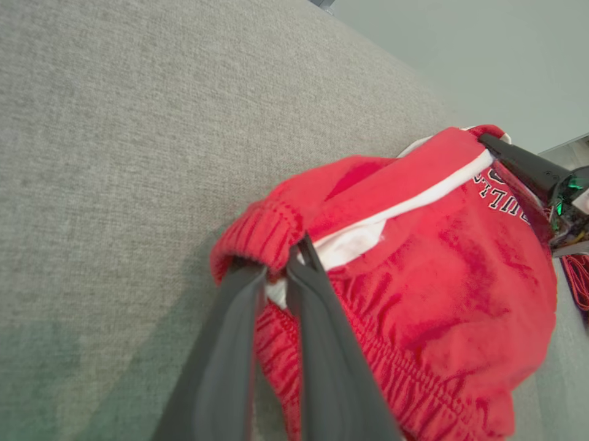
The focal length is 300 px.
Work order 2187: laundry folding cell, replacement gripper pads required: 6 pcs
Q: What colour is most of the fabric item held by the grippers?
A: Red
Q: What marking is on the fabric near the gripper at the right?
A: Printed lettering
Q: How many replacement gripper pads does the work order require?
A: 6 pcs
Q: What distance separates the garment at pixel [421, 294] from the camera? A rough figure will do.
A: approx. 16 cm
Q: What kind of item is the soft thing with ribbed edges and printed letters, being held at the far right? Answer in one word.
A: Garment
